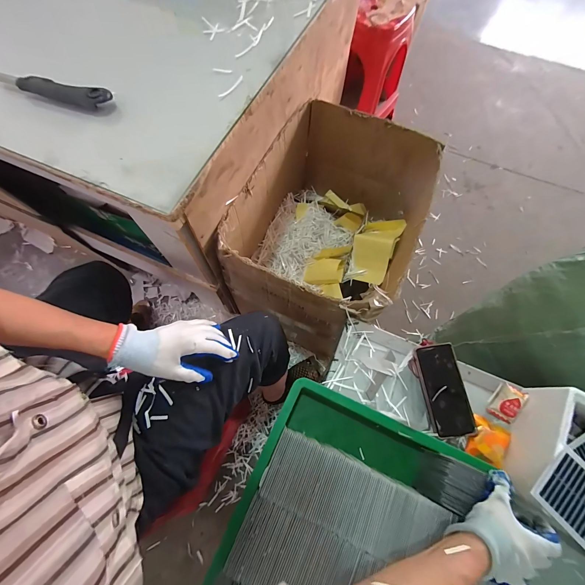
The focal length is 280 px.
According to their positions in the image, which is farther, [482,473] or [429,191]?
[429,191]

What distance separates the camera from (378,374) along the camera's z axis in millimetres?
537

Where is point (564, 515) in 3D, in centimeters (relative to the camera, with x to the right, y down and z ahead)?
(37.8, 31.0, 38.2)

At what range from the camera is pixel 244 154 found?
1.950ft

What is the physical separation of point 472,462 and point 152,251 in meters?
0.998

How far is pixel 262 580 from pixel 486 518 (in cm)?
28.4

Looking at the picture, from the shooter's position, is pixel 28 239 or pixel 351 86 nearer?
pixel 28 239

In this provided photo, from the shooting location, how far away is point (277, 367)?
56.8cm

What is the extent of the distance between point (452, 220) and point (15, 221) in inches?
79.52

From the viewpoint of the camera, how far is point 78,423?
0.256 metres

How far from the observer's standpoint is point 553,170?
56.64 inches

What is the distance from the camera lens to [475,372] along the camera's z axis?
55.0 centimetres

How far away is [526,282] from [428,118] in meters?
1.276

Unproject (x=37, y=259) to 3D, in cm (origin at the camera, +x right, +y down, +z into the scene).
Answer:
(-109.6, -14.1, 118.1)

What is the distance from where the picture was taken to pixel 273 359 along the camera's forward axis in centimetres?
54.0

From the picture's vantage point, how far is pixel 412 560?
0.304 m

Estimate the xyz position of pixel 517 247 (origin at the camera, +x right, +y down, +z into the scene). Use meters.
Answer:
(1.023, -0.204, 1.252)

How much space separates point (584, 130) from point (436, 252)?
3.997 feet

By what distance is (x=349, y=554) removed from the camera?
1.171ft

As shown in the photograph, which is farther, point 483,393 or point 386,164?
point 386,164

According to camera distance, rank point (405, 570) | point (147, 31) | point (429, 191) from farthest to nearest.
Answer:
point (147, 31)
point (429, 191)
point (405, 570)

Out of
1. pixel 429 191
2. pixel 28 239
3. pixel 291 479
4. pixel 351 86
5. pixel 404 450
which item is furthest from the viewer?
pixel 351 86

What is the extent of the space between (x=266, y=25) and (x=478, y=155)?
1434 mm
